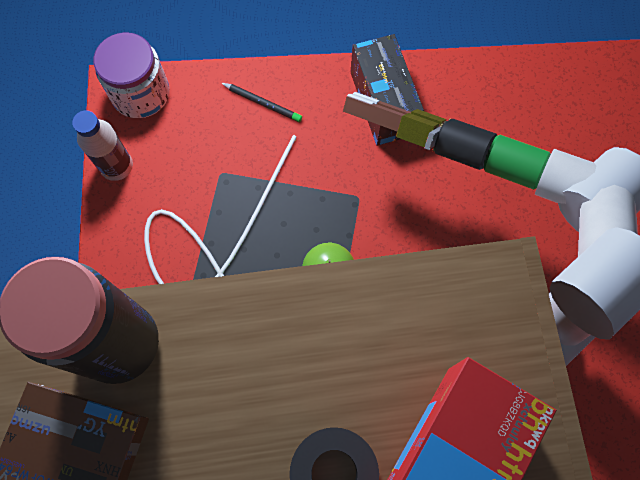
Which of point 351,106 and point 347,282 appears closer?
point 347,282

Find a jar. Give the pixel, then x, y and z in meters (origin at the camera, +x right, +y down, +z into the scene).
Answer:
(131, 75), at (-0.249, -0.218, 0.889)

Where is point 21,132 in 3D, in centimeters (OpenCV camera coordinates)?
(-86.4, -31.1, 194.6)

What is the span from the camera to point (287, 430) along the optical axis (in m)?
0.492

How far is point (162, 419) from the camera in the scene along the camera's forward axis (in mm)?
494

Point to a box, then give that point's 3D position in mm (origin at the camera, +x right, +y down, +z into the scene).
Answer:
[383, 79], at (86, -218, 912)

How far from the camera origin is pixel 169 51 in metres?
2.026

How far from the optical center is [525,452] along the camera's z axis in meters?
0.420

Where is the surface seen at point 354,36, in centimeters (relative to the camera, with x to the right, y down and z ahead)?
(10.5, -61.8, 204.1)

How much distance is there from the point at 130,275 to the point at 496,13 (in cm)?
159.1

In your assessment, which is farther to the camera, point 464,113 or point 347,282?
point 464,113

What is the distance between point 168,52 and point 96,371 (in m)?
1.750

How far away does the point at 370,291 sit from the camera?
523 mm

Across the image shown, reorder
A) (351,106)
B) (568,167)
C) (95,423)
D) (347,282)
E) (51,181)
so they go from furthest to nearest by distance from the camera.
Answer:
(51,181)
(351,106)
(568,167)
(347,282)
(95,423)

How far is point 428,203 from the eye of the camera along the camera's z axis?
3.076 ft

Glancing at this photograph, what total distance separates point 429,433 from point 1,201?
176.2 centimetres

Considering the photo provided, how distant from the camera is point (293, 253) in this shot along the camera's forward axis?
91.5cm

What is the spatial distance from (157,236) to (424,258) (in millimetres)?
498

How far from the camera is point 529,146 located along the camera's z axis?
2.429ft
